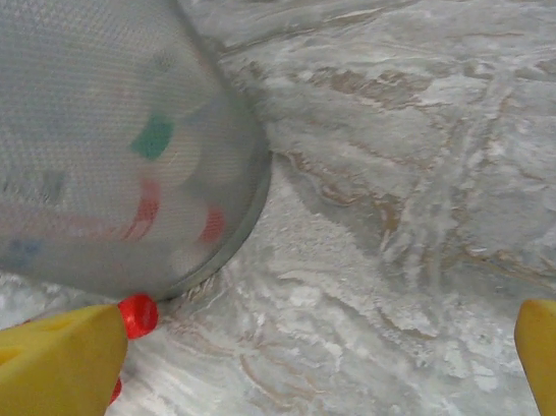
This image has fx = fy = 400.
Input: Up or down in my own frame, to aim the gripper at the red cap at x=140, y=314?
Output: Down.
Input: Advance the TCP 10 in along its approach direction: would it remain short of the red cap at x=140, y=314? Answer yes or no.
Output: No.
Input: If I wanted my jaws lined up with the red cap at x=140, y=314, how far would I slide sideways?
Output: 12.7 cm to the left.
